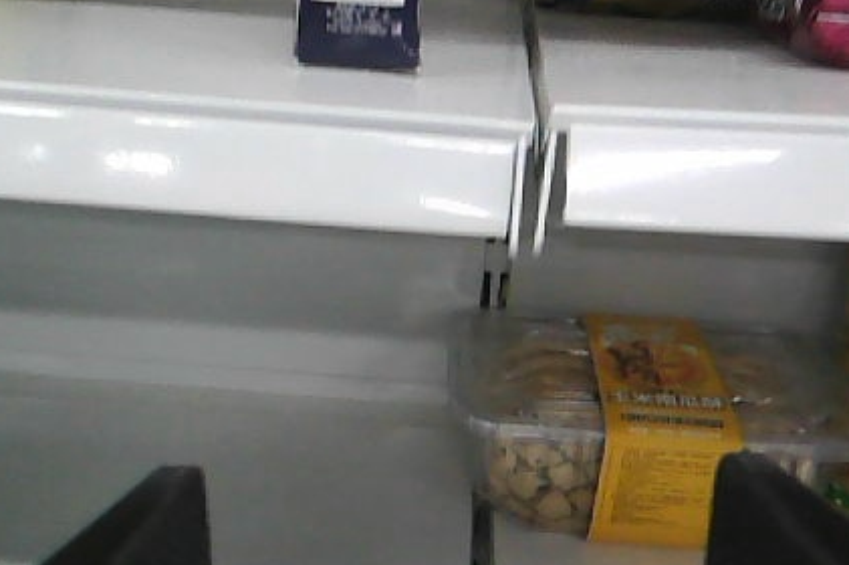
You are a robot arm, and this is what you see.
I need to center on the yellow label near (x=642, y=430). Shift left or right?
Right for the yellow label near (x=642, y=430).
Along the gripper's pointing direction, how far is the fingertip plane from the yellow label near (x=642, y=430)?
Something like 366 mm.
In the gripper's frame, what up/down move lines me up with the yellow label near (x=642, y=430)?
It's 196 mm down in the gripper's frame.
